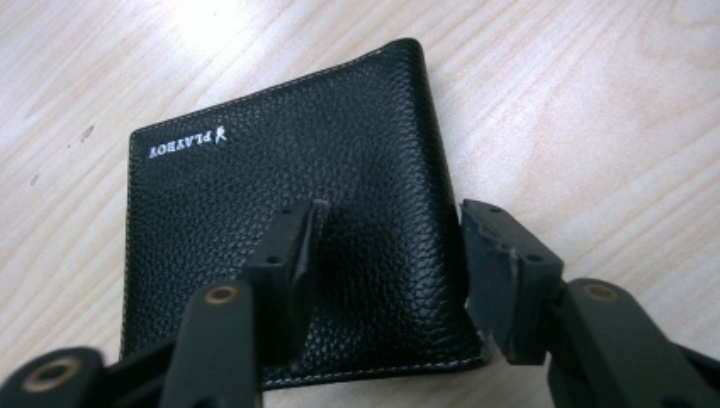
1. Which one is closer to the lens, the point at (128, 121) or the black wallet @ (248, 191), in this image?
The black wallet @ (248, 191) is nearer.
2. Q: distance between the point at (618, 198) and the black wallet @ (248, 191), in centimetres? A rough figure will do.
I'd say 11 cm.
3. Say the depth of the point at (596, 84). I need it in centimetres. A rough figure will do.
The camera is 11 cm from the point at (596, 84).
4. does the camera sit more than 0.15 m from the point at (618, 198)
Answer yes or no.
No
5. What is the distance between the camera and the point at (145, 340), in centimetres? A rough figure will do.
I'd say 11 cm.
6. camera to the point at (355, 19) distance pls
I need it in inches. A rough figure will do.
About 6 in.
